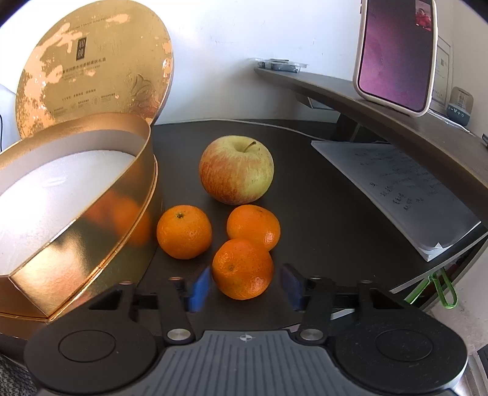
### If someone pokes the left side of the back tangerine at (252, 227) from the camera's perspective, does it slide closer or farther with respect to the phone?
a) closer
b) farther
a

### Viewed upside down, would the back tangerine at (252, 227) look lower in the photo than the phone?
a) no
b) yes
a

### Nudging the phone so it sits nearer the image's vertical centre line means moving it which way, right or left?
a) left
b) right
a

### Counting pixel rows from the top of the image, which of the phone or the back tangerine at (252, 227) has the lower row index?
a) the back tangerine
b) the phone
b

